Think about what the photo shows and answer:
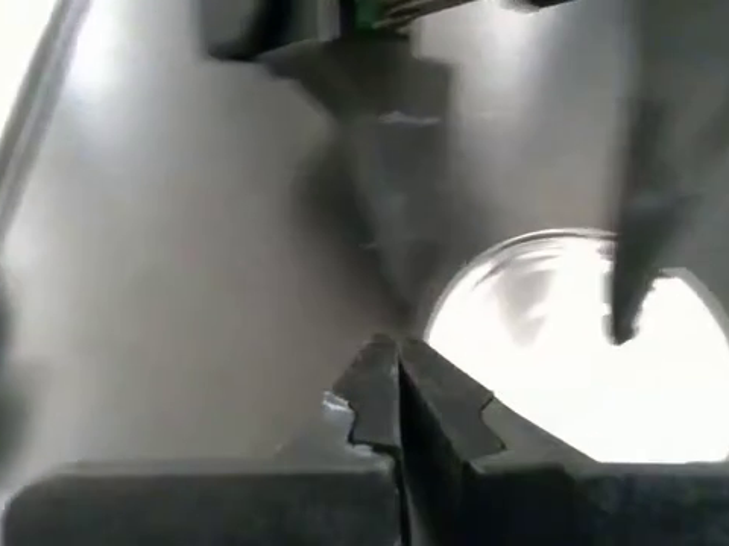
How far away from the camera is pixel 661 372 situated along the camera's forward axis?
170mm

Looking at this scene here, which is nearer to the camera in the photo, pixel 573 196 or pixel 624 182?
pixel 624 182

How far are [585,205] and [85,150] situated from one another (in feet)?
0.722

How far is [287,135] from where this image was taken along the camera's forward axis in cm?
21.7

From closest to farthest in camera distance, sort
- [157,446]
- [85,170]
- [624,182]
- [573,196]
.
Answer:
[624,182] → [157,446] → [573,196] → [85,170]

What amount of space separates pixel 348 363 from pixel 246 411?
1.62 inches

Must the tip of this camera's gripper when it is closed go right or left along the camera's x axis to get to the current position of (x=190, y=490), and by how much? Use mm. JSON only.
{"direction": "left", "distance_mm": 18}

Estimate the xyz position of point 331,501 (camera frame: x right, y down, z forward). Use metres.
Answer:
(-0.002, 0.016, 0.035)

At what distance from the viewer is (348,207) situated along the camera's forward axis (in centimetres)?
20.3

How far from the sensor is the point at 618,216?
0.097m

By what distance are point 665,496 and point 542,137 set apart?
19.5cm

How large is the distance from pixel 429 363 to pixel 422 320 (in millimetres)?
98

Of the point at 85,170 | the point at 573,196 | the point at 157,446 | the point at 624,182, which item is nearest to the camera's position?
the point at 624,182

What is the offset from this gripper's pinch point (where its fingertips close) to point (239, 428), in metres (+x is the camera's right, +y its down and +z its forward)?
(-0.051, 0.038, 0.066)

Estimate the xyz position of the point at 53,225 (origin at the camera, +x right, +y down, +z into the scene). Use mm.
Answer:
(-137, -21, 210)

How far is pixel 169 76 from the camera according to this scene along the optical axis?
23.4 centimetres

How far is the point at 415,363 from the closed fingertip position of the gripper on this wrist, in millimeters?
23

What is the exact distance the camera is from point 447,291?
0.187 meters

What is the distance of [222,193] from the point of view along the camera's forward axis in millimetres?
209

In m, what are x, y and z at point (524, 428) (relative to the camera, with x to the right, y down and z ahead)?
(0.021, 0.020, 0.065)

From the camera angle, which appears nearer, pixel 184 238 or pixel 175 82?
pixel 184 238

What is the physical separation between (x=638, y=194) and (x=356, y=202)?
124mm

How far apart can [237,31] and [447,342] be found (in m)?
0.121

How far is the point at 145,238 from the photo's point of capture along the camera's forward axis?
8.07 inches

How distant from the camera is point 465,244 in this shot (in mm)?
194

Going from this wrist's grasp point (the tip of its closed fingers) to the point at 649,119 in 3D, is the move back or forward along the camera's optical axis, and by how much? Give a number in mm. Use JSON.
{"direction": "back", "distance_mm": 22}
